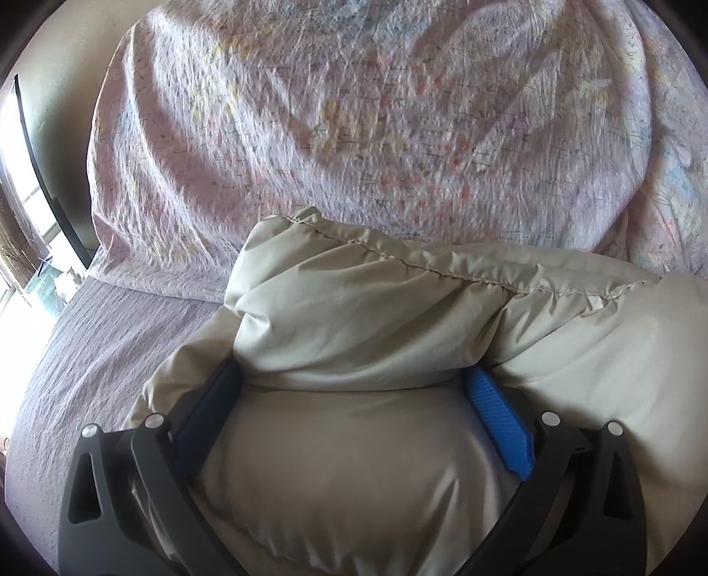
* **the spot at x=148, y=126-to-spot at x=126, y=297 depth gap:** 6.2 centimetres
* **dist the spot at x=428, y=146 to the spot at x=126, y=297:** 28.5 centimetres
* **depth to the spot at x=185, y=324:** 17.9 centimetres
